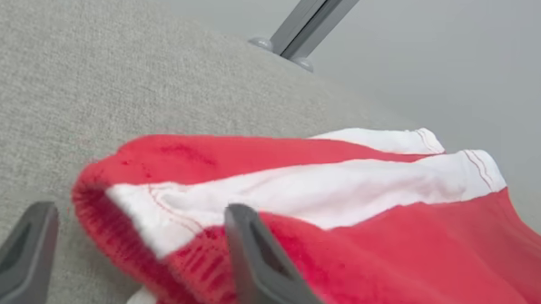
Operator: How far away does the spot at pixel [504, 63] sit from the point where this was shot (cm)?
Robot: Approximately 73.5 cm.
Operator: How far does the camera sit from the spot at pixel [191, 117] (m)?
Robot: The depth is 0.212 m.
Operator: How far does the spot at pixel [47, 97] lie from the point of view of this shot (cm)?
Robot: 16.6 cm or so.
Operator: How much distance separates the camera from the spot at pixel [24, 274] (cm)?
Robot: The spot at pixel [24, 274] sits about 7.1 cm away.
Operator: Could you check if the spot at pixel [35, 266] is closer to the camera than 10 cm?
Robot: yes
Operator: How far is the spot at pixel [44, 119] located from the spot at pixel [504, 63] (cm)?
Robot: About 71.4 cm apart.
